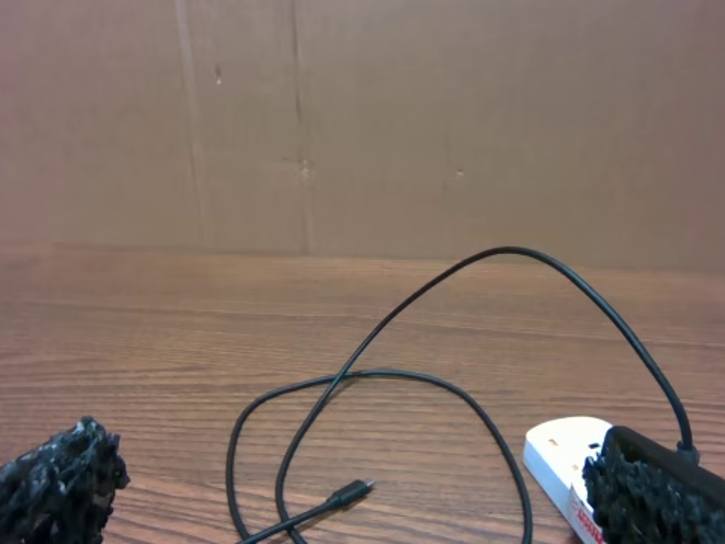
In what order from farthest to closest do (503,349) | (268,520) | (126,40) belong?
(126,40) → (503,349) → (268,520)

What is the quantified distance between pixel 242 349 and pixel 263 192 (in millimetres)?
248

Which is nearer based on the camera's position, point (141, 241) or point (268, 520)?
point (268, 520)

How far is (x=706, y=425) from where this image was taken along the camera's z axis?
35.3 centimetres

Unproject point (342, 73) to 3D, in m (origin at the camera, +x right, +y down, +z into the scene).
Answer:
(-0.023, -0.227, 0.559)

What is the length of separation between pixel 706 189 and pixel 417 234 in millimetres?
327

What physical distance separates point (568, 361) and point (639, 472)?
0.373 metres

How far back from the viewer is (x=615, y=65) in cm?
51.0

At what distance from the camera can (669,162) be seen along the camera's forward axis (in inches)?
21.20

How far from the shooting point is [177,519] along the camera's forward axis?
0.293m

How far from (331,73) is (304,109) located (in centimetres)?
5.3

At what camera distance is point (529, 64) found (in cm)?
52.3

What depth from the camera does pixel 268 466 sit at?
1.080ft

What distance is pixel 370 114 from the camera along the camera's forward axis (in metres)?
0.572

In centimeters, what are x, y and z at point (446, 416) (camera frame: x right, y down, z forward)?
(6.3, 10.9, 36.9)

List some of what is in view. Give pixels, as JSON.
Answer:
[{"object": "long thin black charger cable", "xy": [511, 251]}]

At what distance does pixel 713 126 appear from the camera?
51.7 cm

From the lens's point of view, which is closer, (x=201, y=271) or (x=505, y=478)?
(x=505, y=478)
